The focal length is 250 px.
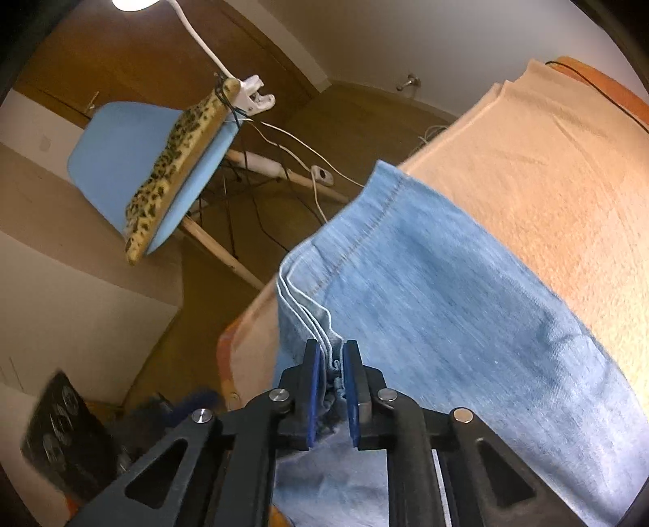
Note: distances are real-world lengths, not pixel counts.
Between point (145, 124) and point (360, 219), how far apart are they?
0.730 meters

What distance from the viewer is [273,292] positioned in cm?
20.8

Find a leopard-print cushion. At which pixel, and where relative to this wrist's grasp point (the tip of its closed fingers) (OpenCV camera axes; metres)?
(179,163), offset (-0.228, -0.214, 0.173)

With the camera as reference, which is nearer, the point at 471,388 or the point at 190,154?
the point at 471,388

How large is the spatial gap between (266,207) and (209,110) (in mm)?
630

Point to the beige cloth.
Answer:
(547, 170)

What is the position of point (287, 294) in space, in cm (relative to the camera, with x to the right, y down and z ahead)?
(-2.5, 0.9, 15.4)

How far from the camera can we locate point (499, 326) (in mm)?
95

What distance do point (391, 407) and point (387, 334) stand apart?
2.41 inches

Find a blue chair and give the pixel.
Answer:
[121,163]

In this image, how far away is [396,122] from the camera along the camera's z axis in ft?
2.238

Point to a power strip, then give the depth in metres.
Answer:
(321, 174), 0.673 metres

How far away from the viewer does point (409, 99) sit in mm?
649

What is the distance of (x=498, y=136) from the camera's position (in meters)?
0.135

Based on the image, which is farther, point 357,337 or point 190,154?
point 190,154

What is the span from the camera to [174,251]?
1.206m

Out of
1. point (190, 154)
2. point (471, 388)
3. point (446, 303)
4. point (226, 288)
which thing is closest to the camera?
point (471, 388)

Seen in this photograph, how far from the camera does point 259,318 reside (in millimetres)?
208

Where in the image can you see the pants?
[425,292]

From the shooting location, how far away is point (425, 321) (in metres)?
0.119

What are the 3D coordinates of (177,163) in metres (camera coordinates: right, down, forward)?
(-0.230, -0.176, 0.301)

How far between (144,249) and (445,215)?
1.359 feet
